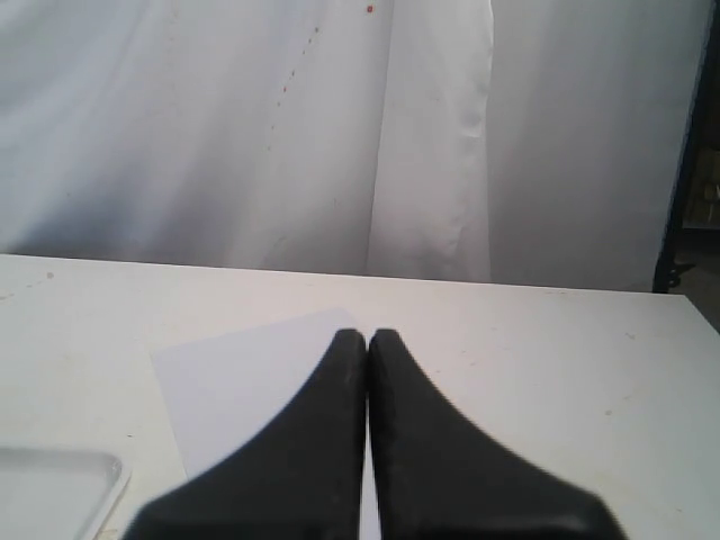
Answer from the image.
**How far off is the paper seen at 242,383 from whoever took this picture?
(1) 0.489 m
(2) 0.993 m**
1

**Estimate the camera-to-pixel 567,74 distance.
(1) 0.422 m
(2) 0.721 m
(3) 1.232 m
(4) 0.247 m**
2

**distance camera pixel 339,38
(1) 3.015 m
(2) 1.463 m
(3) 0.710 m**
3

